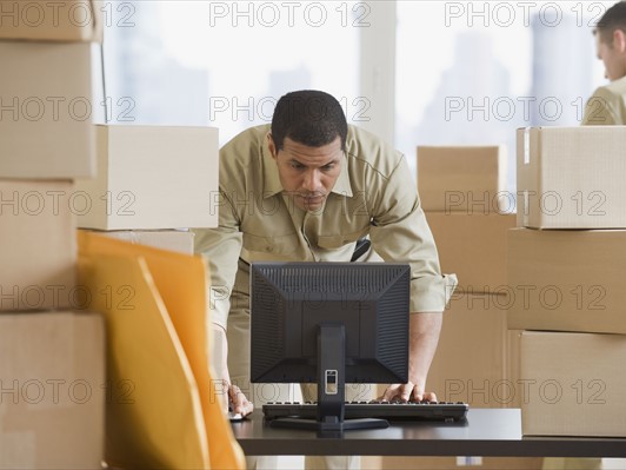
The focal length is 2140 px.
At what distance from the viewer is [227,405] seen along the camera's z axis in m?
4.77

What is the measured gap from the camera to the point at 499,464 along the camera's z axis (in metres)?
7.42

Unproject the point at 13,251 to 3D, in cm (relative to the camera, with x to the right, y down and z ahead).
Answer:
(-36, 2, 260)

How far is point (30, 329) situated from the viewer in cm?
246

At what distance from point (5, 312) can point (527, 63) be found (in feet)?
22.5

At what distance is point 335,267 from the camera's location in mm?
4532

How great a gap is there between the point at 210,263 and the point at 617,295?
1.30m

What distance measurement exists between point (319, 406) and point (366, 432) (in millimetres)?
115

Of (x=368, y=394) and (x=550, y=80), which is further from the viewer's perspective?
(x=550, y=80)

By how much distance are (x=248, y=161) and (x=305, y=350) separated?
1.38 meters

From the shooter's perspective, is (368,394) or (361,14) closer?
(368,394)

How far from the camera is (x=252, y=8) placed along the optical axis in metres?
9.21

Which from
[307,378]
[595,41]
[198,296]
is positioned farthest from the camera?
[595,41]

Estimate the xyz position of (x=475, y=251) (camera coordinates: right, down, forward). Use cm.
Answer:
(56, 6, 740)

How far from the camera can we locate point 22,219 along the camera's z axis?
2.58 metres

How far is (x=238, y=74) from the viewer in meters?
9.29

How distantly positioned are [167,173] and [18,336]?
1600 mm

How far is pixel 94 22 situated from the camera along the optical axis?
101 inches

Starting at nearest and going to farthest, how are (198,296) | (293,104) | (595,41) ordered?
(198,296)
(293,104)
(595,41)

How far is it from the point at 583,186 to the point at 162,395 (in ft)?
7.39

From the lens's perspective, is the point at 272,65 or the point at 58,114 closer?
the point at 58,114

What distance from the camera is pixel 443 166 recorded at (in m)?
7.49

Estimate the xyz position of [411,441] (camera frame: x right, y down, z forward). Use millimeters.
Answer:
(204, 427, 4434)
